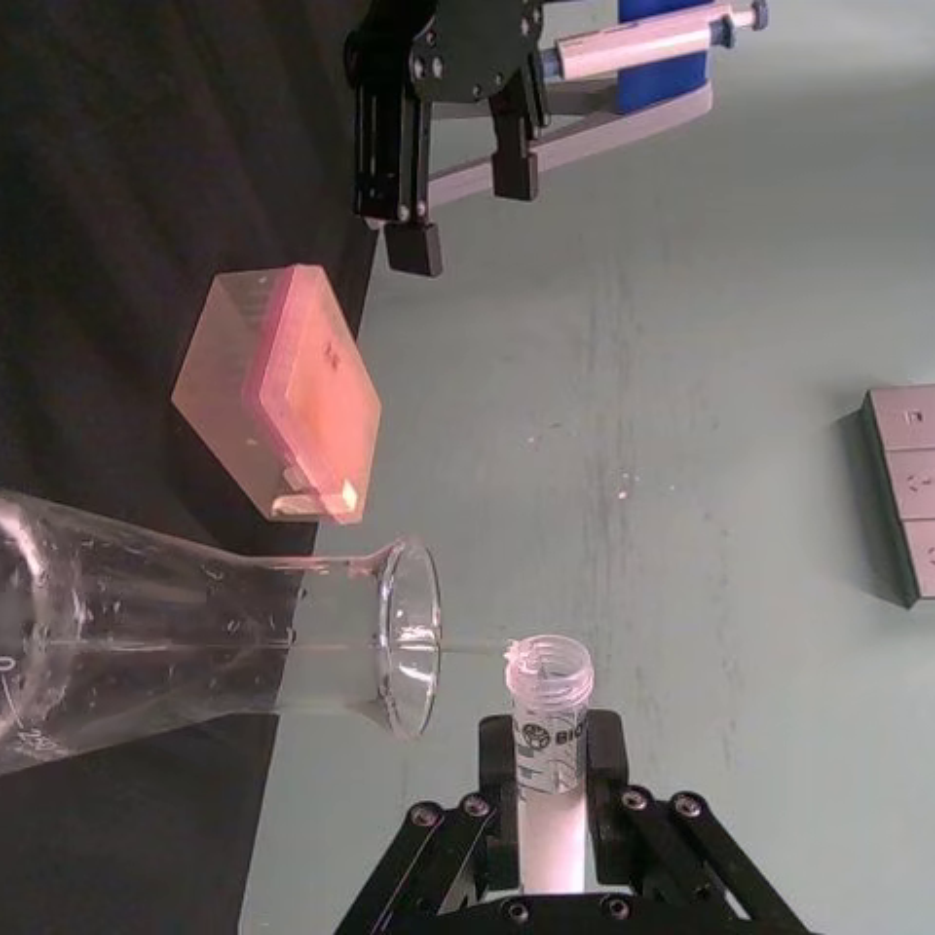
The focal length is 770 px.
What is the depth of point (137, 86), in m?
0.312
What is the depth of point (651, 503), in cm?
85.6
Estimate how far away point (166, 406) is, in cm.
33.2
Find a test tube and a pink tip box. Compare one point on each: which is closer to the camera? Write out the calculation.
Test tube: at (550, 676), depth ≈ 14.8 cm
Pink tip box: at (277, 394), depth ≈ 33.5 cm
Depths: 14.8 < 33.5
Closer to the camera: test tube
